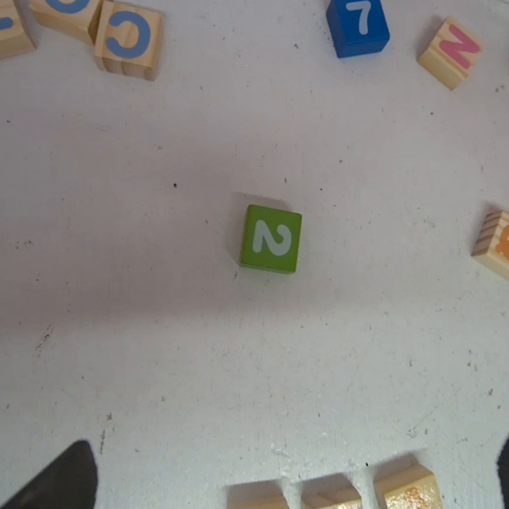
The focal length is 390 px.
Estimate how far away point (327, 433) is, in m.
0.211
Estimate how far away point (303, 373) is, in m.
0.213
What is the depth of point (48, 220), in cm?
19.8
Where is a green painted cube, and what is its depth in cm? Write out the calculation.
Location: (271, 238)
Opposite edges: (267, 270), (276, 209)
Span in pixels = √((276 − 267)² + (270 − 209)²) = 62 px
Physical span ≈ 3.0 cm
Distance = focal length × physical span / span in pixels = 390 × 3.0 / 62 = 18.9 cm
